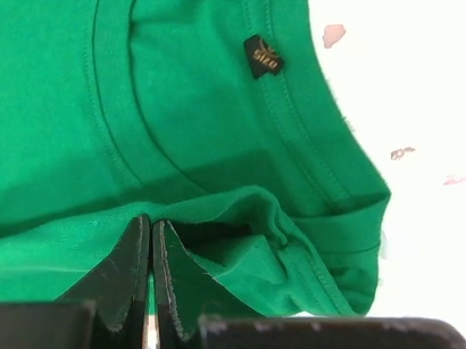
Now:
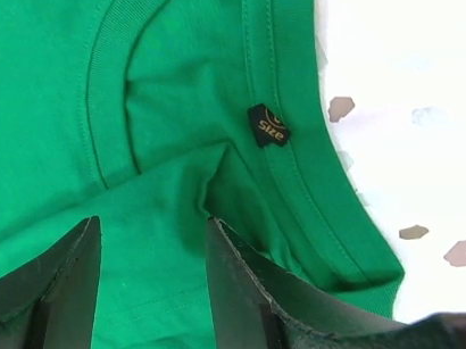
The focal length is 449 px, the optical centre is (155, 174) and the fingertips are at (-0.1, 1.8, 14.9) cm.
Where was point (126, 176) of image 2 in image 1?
[128, 115]
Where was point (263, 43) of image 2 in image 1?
out of view
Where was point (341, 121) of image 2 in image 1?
[334, 46]
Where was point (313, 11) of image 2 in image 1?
out of view
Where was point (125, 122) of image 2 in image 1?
[129, 62]
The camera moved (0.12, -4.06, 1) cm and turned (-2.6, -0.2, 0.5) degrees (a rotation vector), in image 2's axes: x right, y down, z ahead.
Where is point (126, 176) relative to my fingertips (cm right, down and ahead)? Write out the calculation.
In image 1: (128, 115)
Lens distortion: small
Without the rotation = (128, 115) rotated by (2.6, 0.2, -0.5) degrees = (129, 94)
Shift in y = 94 − 176 = -82 px
Pixels from centre = 94 − 174 = -80 px
Depth = (focal length × move down − pixels from centre × move ahead) ÷ shift = (449 × (-4.06) − (-80) × 1) ÷ (-82) = (-1822.94 − (-80)) ÷ (-82) = -1742.94 ÷ (-82) = 21.3 cm
Right of the camera = (x − centre x) × depth ÷ focal length = (126 − 155) × 21.3 ÷ 449 = -1.4 cm
Down from the camera = (y − centre y) × depth ÷ focal length = (176 − 174) × 21.3 ÷ 449 = 0.1 cm
Offset = (right, down, depth) − fingertips = (-1.4, 0.1, 21.3) − (-0.1, 1.8, 14.9) = (-1.3, -1.7, 6.4) cm
Between the fingers? no
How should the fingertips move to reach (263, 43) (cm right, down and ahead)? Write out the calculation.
In image 1: out of view, so can't triangulate
Depth by eye ≈ 16.6 cm
Right of the camera = (x − centre x) × depth ÷ focal length = (263 − 155) × 16.6 ÷ 449 = 4.0 cm
Down from the camera = (y − centre y) × depth ÷ focal length = (43 − 174) × 16.6 ÷ 449 = -4.8 cm
Offset = (right, down, depth) − fingertips = (4.0, -4.8, 16.6) − (-0.1, 1.8, 14.9) = (4.1, -6.6, 1.7) cm
Between the fingers? no
